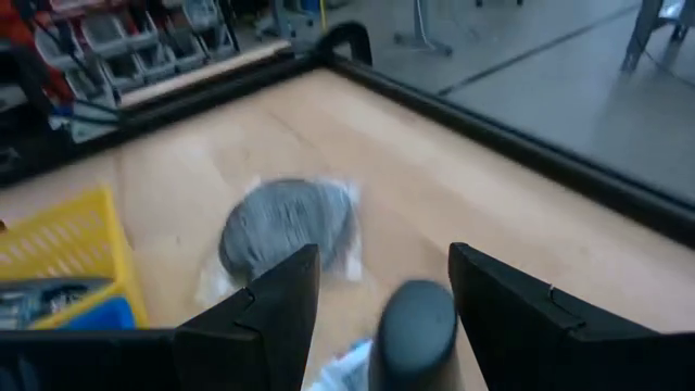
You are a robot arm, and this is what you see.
- the yellow bin near 66,243 sideways correction: 21 cm to the left.
- forward distance from fingertips along the gripper's pointing direction to the yellow bin near 66,243: 12 cm.
